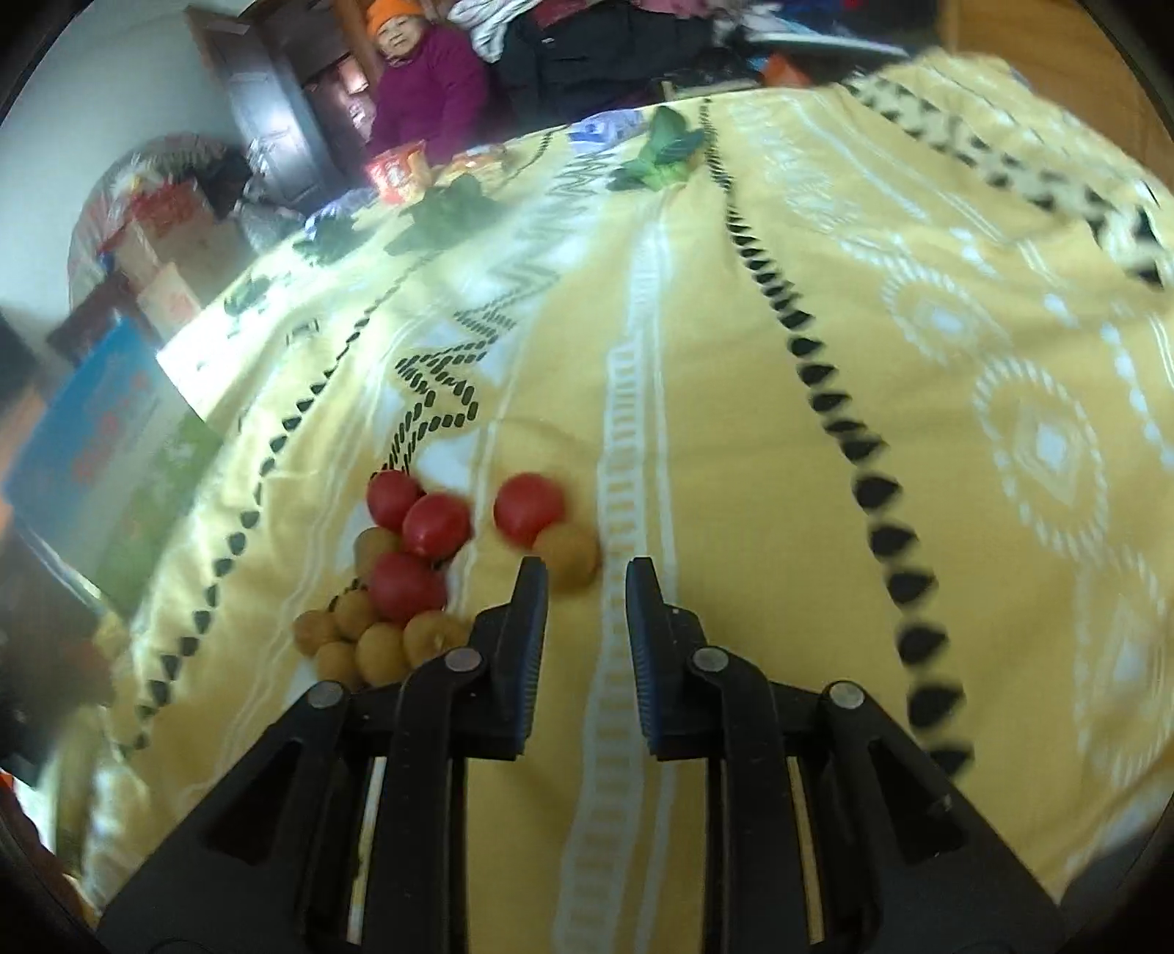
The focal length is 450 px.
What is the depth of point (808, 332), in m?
0.193
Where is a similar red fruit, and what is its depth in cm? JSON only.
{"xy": [405, 588], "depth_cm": 15.9}
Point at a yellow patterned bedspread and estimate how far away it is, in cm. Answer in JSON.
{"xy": [862, 376], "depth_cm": 16.7}
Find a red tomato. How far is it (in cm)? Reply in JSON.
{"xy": [527, 505], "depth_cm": 16.0}
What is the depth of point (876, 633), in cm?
9.8
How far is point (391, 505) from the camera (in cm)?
18.8
